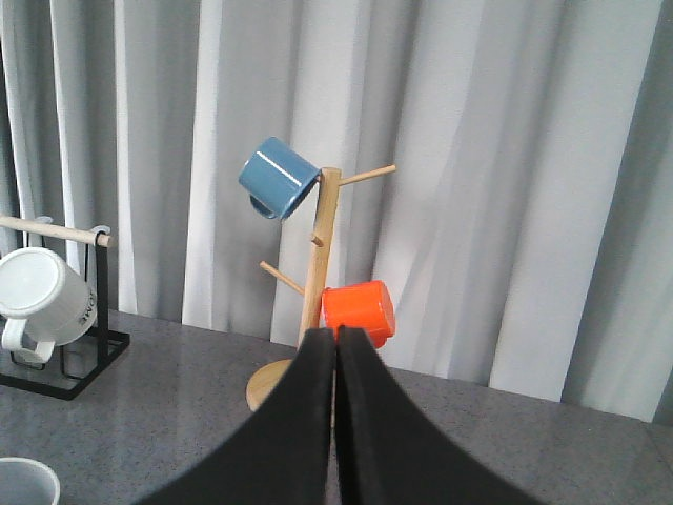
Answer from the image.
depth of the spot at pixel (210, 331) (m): 0.759
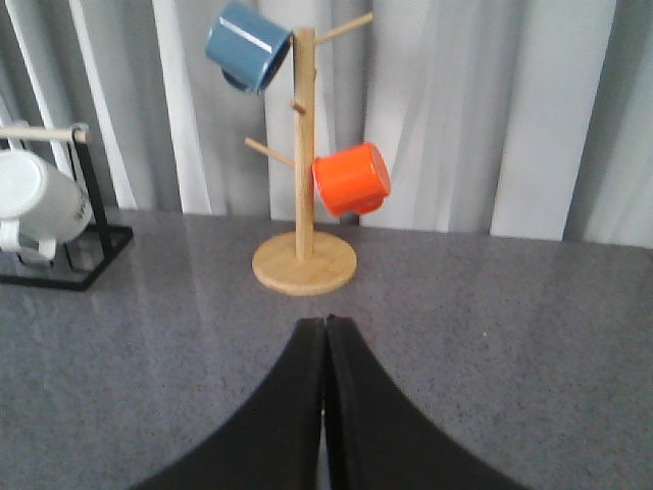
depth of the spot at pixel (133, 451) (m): 0.414
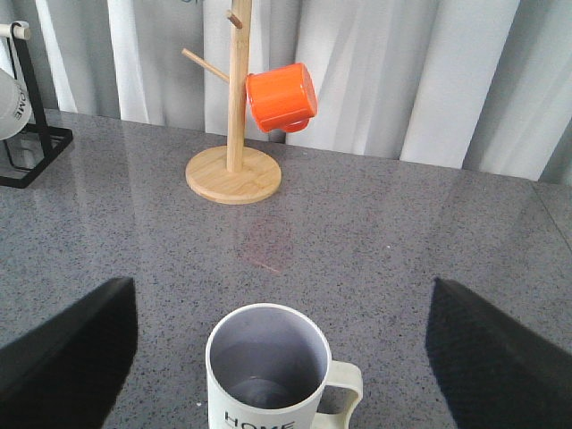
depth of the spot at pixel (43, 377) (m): 0.074
